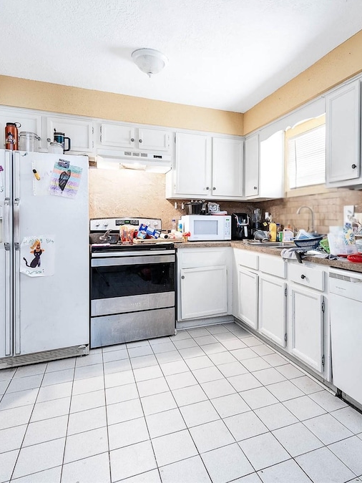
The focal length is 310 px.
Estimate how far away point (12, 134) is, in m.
2.570
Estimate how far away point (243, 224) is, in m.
3.891
